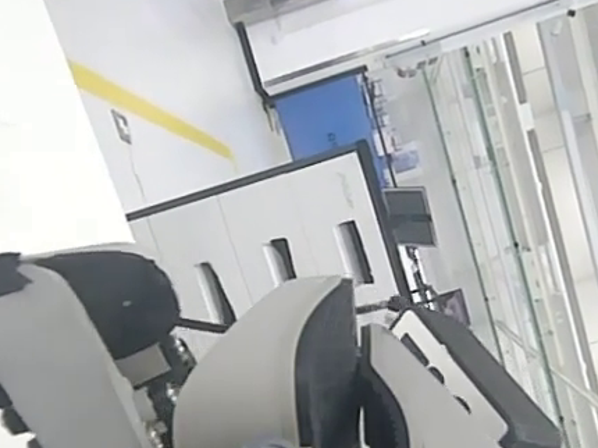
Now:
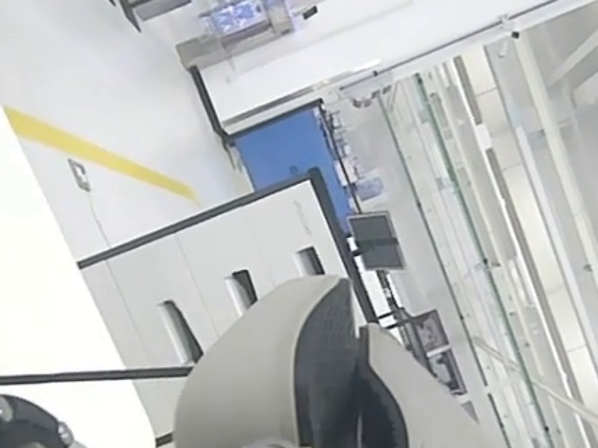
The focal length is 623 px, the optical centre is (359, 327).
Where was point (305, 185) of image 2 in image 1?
[351, 156]
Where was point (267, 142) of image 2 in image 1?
[307, 106]
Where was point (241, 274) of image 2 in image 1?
[279, 242]
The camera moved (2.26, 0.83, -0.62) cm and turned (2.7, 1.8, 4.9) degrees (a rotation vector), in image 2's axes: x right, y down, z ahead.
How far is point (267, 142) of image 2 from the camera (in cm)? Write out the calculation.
Match in image 1: (307, 106)
Lens distortion: small
Corrected for the turn = (307, 106) rotated by (-2.7, -1.8, -4.9) degrees = (271, 144)
Shift in x = 271 - 267 = 4 px, too small to triangulate
Estimated depth ≈ 416.9 cm
